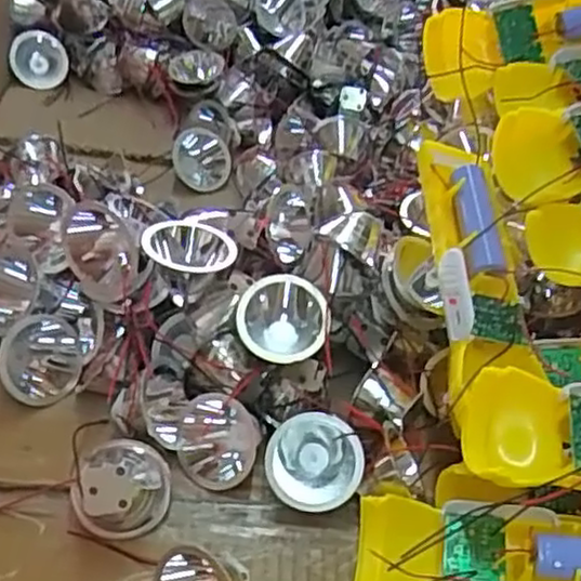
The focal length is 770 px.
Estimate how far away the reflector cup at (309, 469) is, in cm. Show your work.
Edges: (314, 411), (314, 514)
Real span ≈ 4.8 cm
Span in pixels = 514 − 411 = 103 px
Depth = focal length × real span ÷ span in pixels = 770 × 4.8 ÷ 103 = 35.9 cm
